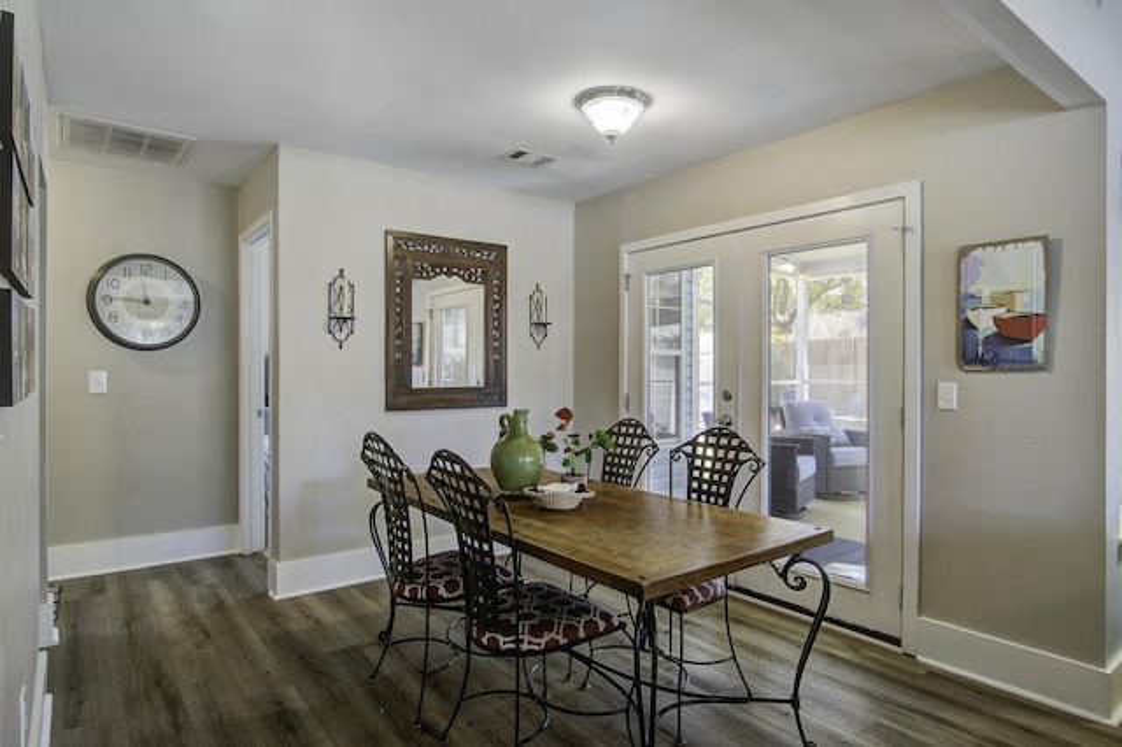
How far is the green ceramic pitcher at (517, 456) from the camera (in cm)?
268.4
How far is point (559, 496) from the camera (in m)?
2.480
